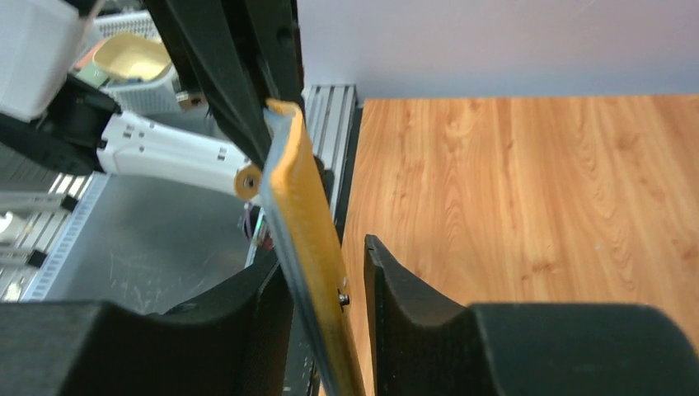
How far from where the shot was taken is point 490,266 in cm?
48.8

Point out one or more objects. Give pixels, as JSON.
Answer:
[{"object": "holder", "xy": [306, 199]}]

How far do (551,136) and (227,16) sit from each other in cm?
57.8

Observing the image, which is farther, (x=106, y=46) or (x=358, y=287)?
(x=106, y=46)

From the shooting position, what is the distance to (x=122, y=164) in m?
0.398

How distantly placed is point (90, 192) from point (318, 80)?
19.48 inches

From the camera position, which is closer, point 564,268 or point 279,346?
point 279,346

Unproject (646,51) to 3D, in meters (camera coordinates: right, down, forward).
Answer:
(0.485, -0.233, 0.567)

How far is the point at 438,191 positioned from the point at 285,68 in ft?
1.425

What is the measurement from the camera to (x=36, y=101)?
1.057ft

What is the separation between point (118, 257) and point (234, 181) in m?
0.326

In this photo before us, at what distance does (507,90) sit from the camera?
0.661 meters

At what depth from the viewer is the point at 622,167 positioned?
20.97 inches

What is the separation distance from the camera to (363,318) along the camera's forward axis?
47.8 cm

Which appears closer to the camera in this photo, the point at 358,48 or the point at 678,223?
the point at 678,223

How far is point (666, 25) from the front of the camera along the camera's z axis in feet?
1.736

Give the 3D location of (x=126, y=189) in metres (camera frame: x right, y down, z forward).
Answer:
(-0.418, -0.012, 0.669)

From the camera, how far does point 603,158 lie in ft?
1.790
